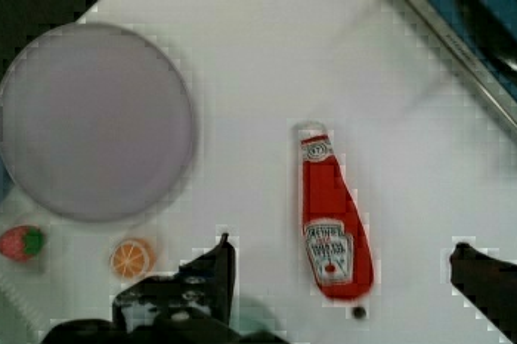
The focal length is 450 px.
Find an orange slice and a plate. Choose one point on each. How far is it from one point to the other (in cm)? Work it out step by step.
Orange slice: at (133, 259), depth ≈ 54.9 cm
Plate: at (96, 136), depth ≈ 54.4 cm
Gap in the image plane ≈ 15.3 cm
Depth gap = 54.9 - 54.4 = 0.5 cm
Distance = √(gap in the image plane² + depth gap²) = √(15.3² + 0.5²) = 15.3 cm
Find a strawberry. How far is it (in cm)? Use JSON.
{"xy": [19, 242], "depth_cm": 52.5}
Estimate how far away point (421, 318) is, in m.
0.587
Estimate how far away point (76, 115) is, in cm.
54.0
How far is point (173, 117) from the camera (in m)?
0.551
